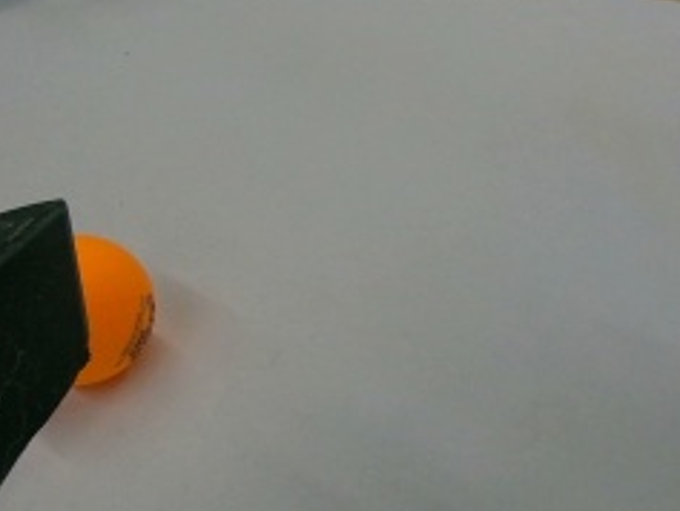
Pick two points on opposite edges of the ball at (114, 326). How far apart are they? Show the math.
True span ≈ 3.6 cm
Edges: (114, 242), (114, 380)
Apparent span = 380 − 242 = 138 px
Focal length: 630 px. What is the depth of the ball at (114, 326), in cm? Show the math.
Depth = focal length × true span / apparent span = 630 × 3.6 / 138 = 16.4 cm
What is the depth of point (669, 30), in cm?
32.5
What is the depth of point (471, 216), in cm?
21.6
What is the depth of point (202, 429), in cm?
15.6
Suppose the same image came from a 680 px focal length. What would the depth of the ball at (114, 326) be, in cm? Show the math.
Depth = focal length × true span / apparent span = 680 × 3.6 / 138 = 17.7 cm
